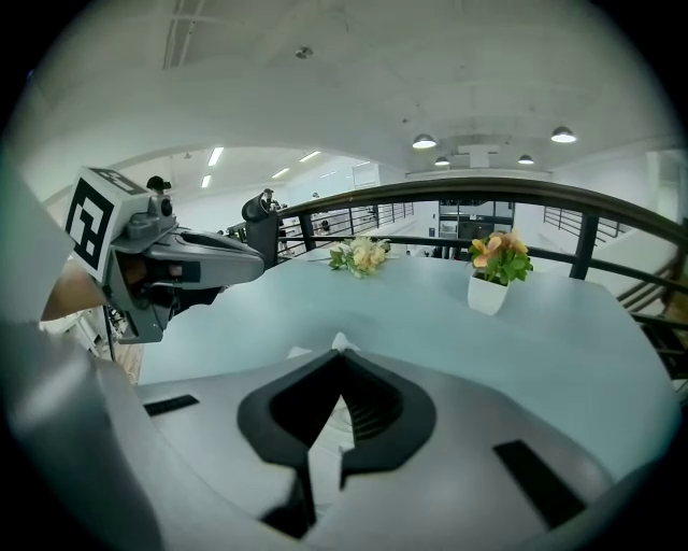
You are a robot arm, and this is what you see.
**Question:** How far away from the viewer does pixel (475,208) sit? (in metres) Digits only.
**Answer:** 5.119

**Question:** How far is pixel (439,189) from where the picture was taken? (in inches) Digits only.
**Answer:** 19.1

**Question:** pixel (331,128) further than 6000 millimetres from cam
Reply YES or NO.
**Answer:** NO

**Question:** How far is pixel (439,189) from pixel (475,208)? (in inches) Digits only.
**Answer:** 274.9

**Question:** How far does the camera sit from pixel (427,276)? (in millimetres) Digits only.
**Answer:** 403

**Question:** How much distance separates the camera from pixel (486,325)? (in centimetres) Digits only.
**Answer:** 21.4

